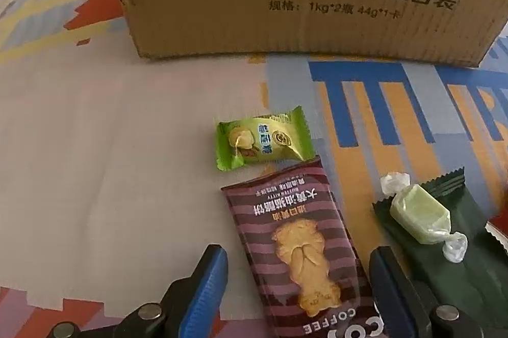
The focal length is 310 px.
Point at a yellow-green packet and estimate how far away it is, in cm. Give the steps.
Pixel: (249, 140)
Opposite edges: (216, 151), (309, 131)
Span in the image = sqrt((309 - 216)**2 + (151 - 131)**2) = 95 px
Real span ~ 4.3 cm
Distance = focal length * real span / span in the image = 310 * 4.3 / 95 = 14.0 cm
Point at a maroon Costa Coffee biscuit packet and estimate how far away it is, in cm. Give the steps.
Pixel: (308, 273)
Opposite edges: (259, 292), (358, 260)
Span in the image = sqrt((358 - 259)**2 + (292 - 260)**2) = 104 px
Real span ~ 4.0 cm
Distance = focal length * real span / span in the image = 310 * 4.0 / 104 = 11.9 cm
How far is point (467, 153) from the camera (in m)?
0.157
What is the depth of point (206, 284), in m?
0.093
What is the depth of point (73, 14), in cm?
20.8
